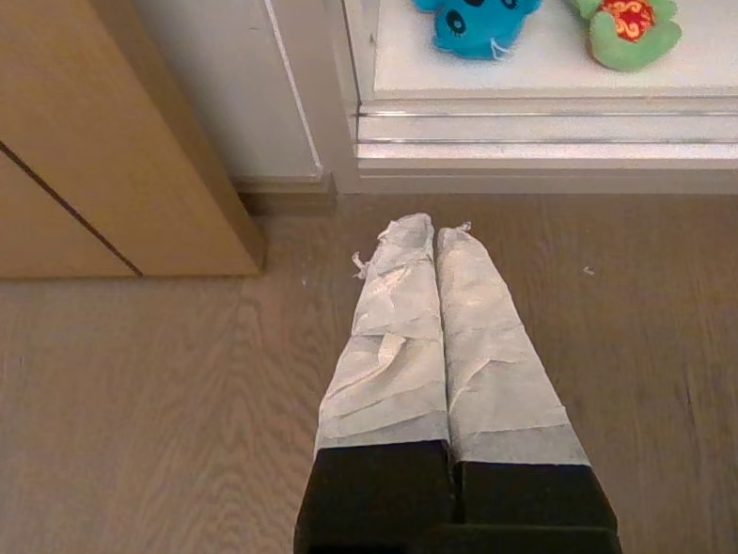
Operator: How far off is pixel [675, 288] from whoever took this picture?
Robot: Approximately 772mm.
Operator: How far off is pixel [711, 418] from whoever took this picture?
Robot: Approximately 705mm.
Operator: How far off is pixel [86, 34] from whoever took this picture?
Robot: Approximately 410mm.
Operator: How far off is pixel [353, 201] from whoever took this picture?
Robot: Approximately 866mm.
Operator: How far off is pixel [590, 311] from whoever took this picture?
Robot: Approximately 770mm.
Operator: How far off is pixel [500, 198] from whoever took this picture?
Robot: Approximately 846mm.
